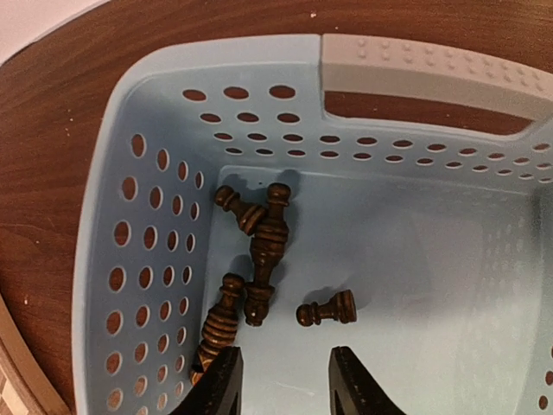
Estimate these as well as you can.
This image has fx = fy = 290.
Q1. Along the gripper's forward direction, how far do the fingertips have left to the basket at pixel (423,218)? (Unit: metres) No need to be exact.
A1. 0.06 meters

Q2. Relative to the TCP, is the basket at pixel (423,218) off to the right? Reply YES or NO.
A2. YES

Q3. How far above or below the gripper's pointing line is the basket at pixel (423,218) in the wrist camera image? (Unit: metres) No need to be exact.
A3. up: 0.03 meters

